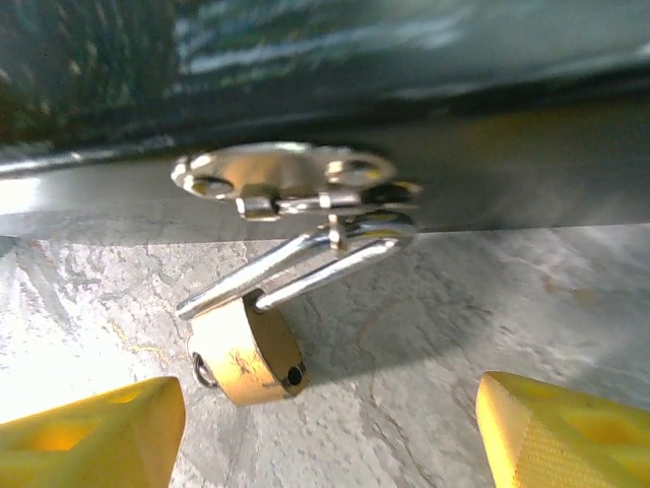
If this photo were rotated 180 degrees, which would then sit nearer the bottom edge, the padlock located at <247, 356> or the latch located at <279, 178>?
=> the latch
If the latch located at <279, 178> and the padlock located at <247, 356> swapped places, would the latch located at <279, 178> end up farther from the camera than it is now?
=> yes
